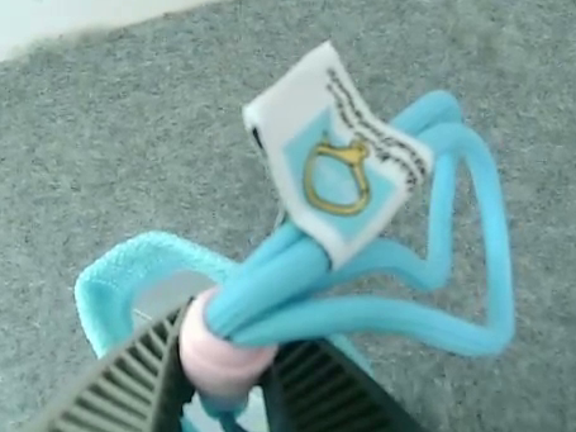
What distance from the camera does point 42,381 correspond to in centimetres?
28.0

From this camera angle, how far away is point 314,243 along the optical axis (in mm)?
95

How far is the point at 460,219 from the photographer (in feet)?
0.987

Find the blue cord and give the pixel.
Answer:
(463, 254)

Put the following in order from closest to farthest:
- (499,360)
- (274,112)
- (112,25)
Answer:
1. (274,112)
2. (499,360)
3. (112,25)

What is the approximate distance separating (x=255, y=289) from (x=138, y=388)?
0.087 feet

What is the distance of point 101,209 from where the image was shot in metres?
0.306

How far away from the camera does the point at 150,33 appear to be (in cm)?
33.9

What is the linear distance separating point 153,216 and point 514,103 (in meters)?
0.205

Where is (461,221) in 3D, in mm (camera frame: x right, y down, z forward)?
(90, 3, 301)

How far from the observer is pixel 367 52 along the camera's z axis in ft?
1.087

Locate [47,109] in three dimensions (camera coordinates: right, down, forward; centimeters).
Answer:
(-13.7, -6.0, 32.6)

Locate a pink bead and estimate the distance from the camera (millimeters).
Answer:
(213, 346), 101 millimeters

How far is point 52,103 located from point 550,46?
0.283 metres

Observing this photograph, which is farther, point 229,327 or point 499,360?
point 499,360

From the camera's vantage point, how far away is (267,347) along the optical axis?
10.6 cm

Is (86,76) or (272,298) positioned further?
(86,76)

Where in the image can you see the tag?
[339, 162]

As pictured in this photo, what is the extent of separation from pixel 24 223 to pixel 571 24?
324 mm

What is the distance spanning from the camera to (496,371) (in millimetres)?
277
